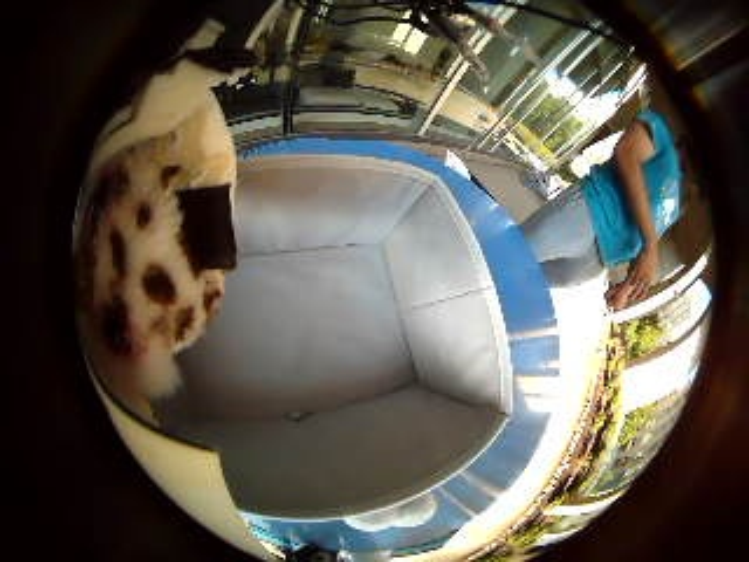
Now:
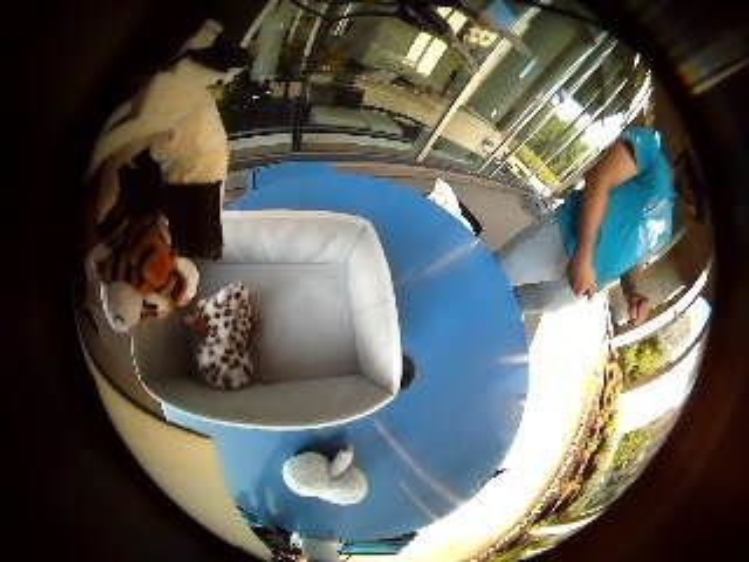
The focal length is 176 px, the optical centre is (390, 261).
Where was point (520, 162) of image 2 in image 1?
[517, 139]
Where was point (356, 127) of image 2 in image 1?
[351, 106]
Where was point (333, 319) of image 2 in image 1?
[375, 318]
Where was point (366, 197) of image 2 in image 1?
hidden
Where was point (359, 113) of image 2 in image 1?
[351, 92]
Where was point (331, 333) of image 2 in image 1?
[374, 337]
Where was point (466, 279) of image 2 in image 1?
[502, 257]
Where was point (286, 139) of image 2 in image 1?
[278, 121]
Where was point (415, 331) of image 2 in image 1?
hidden
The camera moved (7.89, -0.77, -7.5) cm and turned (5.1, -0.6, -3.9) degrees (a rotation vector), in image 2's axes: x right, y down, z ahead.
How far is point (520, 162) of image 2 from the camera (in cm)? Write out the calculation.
Same point in image 1: (517, 139)
Lens distortion: too large to triangulate
Estimated depth ≈ 346.2 cm
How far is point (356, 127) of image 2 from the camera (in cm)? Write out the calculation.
Same point in image 1: (351, 106)
Lens distortion: too large to triangulate
Estimated depth ≈ 143.9 cm
